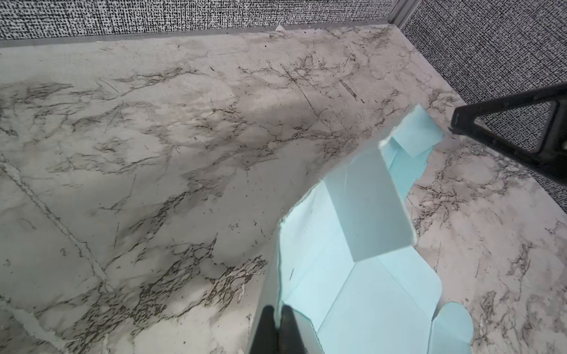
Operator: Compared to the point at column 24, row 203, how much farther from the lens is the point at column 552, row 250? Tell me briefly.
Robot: 21.4 cm, approximately.
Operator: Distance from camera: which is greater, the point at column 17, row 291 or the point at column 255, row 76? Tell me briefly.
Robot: The point at column 255, row 76.
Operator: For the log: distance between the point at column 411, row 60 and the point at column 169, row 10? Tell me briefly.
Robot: The distance is about 49.1 cm.
